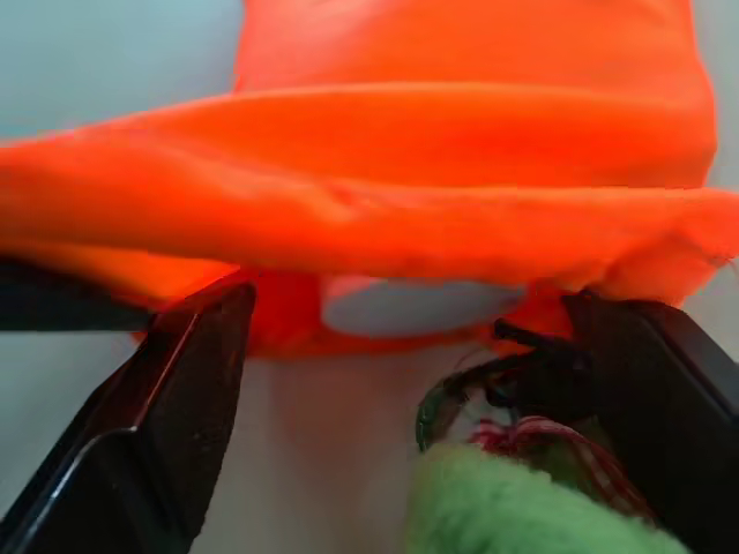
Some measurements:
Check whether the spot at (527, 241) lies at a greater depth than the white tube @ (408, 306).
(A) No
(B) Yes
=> A
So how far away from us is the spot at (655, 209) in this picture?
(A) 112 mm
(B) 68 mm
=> B
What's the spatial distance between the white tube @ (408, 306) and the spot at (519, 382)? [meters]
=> 0.028 m
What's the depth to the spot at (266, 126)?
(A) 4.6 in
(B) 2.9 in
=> B
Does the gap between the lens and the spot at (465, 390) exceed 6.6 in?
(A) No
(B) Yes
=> A
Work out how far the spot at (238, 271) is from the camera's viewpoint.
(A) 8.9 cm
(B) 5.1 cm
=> A
